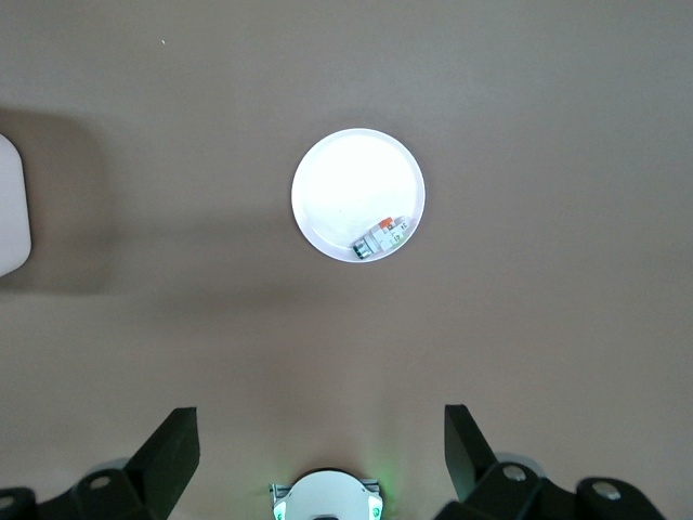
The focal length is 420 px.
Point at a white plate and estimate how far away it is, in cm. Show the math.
Pixel: (357, 179)
Edges: (337, 257), (379, 132)
Span in pixels = sqrt((379 - 337)**2 + (257 - 132)**2) = 132 px
True span ~ 18.3 cm
Depth = focal length * true span / span in pixels = 420 * 18.3 / 132 = 58.2 cm
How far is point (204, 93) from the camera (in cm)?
55.6
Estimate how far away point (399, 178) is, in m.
0.587
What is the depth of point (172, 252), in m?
0.610
